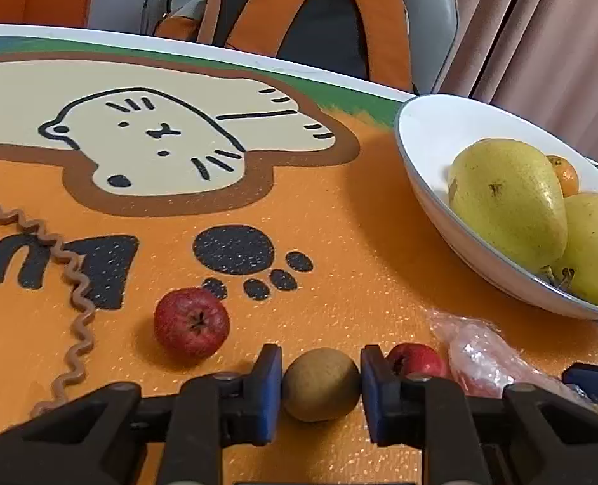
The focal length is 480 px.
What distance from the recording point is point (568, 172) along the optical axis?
29.0 centimetres

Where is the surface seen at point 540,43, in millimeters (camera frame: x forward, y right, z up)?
(1357, 816, 685)

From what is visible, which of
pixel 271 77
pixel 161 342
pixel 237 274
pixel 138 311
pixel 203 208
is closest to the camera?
pixel 161 342

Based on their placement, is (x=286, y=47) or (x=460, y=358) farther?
(x=286, y=47)

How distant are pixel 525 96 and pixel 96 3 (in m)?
1.422

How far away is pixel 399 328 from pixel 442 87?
1.498 metres

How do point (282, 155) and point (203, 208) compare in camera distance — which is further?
point (282, 155)

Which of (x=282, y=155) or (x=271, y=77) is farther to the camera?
(x=271, y=77)

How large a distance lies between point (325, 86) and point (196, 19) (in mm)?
299

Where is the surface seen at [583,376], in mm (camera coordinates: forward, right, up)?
(185, 132, -63)

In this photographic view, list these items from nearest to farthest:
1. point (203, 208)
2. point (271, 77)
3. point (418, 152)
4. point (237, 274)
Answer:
point (237, 274), point (203, 208), point (418, 152), point (271, 77)

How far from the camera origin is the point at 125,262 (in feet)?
0.624

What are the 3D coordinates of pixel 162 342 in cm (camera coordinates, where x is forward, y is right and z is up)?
(15.4, -4.6, -3.4)

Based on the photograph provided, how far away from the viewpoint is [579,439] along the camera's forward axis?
0.074 metres

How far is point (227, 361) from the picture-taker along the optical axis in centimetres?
17.1

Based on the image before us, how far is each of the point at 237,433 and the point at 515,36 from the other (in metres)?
1.621

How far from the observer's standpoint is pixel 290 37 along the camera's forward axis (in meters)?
0.567

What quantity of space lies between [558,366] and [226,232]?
0.592 feet

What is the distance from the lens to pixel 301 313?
197mm

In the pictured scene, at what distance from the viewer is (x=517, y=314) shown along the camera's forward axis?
230 mm

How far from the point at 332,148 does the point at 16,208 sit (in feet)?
0.633

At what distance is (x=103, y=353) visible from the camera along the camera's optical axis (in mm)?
158

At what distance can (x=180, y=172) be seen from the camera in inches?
9.54
